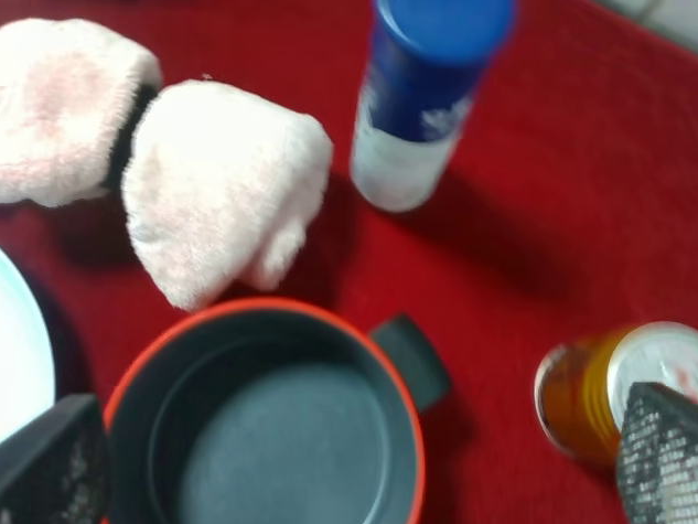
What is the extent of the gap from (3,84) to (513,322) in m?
0.29

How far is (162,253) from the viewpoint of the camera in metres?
0.32

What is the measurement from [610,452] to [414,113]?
17.4 centimetres

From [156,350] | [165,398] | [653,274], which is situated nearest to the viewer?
[156,350]

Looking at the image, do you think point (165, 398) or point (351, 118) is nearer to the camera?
point (165, 398)

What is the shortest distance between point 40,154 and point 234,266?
0.340 ft

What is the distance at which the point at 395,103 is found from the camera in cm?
27.4

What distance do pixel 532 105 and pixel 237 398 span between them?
0.25 metres

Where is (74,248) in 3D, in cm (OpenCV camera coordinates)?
(-15.5, -0.7, 38.2)

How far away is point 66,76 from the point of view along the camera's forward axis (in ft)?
1.06

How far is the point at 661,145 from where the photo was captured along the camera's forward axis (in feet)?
1.38

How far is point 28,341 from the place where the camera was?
0.35 metres

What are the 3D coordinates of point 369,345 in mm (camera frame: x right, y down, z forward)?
(10, 39, 309)

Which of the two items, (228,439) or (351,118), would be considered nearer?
(228,439)

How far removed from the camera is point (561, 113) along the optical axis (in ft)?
1.38

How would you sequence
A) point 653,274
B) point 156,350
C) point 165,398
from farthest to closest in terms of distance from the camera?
1. point 653,274
2. point 165,398
3. point 156,350

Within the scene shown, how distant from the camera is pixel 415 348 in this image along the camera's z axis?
12.64 inches

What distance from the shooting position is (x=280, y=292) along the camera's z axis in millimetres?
383

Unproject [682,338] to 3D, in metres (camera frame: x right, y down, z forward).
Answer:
(0.147, 0.034, 0.298)

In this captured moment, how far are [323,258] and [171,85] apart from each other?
0.464 feet

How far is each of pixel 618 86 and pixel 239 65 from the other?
23.7 cm

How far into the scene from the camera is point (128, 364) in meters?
0.37
